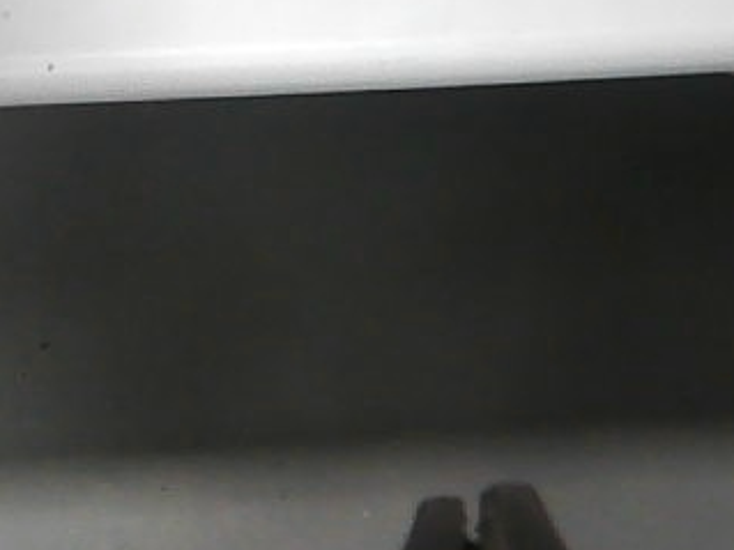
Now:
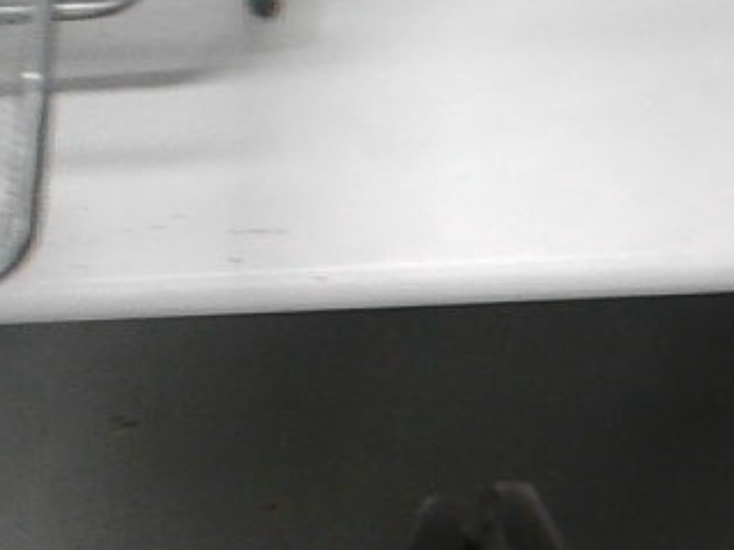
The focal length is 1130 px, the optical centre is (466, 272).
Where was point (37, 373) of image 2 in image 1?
out of view
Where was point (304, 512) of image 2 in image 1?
[81, 349]
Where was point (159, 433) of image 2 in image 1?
out of view
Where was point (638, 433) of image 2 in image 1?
[424, 261]
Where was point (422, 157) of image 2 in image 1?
out of view
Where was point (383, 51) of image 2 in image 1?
out of view
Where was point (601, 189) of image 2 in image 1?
out of view
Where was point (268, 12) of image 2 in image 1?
out of view
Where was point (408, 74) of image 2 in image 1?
out of view
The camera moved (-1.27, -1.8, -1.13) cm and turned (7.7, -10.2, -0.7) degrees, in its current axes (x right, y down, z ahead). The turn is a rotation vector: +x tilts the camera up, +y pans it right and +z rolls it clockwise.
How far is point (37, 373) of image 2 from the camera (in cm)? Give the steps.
Match in image 1: out of view, so can't triangulate
Depth ≈ 122.1 cm
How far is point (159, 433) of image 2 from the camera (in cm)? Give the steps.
Match in image 1: out of view, so can't triangulate
Depth ≈ 117.8 cm
